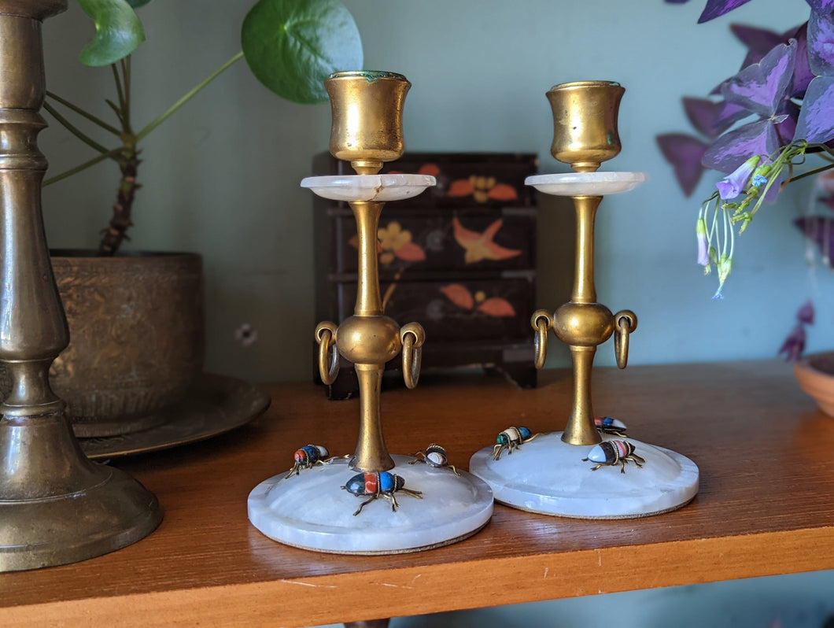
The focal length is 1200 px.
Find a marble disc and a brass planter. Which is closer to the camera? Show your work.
Marble disc: pixel (376, 522), depth ≈ 42.1 cm
Brass planter: pixel (127, 337), depth ≈ 52.8 cm
Comparison: 42.1 < 52.8
Closer to the camera: marble disc
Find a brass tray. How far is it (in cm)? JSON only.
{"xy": [189, 419], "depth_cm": 57.3}
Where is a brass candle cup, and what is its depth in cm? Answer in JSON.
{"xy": [367, 117], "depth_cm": 42.7}
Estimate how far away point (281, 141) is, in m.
0.677
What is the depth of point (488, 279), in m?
0.647
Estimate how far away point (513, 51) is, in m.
0.709
